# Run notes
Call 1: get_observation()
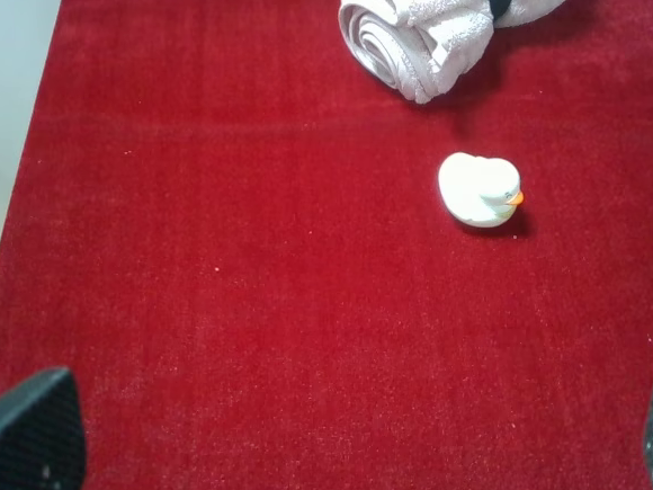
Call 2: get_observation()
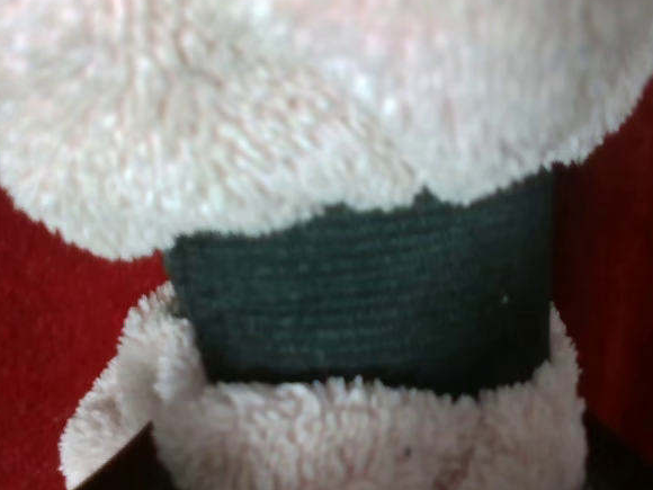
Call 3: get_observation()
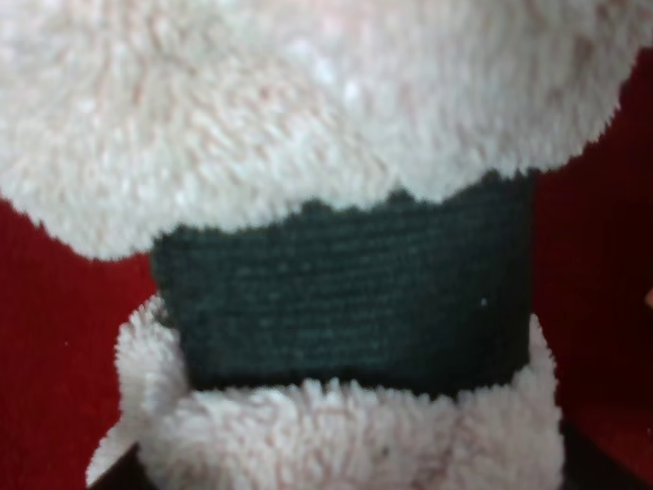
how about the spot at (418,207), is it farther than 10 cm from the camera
no
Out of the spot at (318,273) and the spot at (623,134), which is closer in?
the spot at (318,273)
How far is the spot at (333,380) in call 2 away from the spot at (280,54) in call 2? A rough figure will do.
around 4 cm
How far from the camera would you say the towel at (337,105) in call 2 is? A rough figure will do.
around 7 cm
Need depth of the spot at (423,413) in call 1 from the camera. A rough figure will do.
around 36 cm
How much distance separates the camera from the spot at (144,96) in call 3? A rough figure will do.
around 7 cm
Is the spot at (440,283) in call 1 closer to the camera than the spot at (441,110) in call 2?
no
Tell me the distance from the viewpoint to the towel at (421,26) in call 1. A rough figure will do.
around 41 cm
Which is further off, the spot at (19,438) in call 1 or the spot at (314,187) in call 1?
the spot at (314,187) in call 1
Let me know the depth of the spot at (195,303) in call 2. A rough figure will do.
around 8 cm
